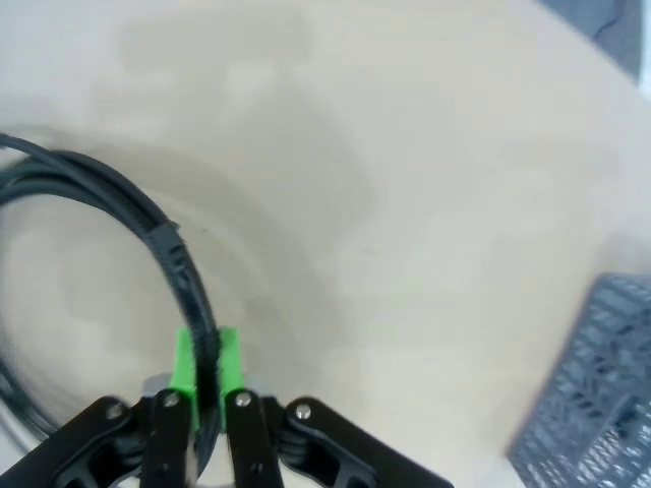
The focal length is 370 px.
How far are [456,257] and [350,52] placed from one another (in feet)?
0.37

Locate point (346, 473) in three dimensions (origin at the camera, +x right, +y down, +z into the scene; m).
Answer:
(0.005, 0.056, 0.081)

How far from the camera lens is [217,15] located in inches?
4.94

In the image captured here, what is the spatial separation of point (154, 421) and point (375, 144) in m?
0.14

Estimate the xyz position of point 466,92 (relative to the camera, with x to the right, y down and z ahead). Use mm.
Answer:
(67, -76, 156)

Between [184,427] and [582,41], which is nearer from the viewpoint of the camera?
[184,427]

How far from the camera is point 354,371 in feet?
0.65

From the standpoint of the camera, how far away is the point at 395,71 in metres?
0.15

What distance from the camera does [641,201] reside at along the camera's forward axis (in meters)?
0.21

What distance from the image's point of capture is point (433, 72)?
0.493 feet

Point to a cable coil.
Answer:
[168, 249]

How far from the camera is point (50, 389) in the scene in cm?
16.6

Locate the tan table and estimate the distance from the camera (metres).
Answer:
(426, 203), 0.171 metres

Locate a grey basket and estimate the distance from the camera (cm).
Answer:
(599, 377), 20.6 cm

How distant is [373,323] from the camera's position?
188 millimetres

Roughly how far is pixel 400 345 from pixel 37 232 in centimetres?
19.9

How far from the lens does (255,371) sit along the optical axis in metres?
0.18

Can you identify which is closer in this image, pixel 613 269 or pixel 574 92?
pixel 574 92

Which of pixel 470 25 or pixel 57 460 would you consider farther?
pixel 470 25

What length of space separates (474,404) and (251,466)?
20.7cm
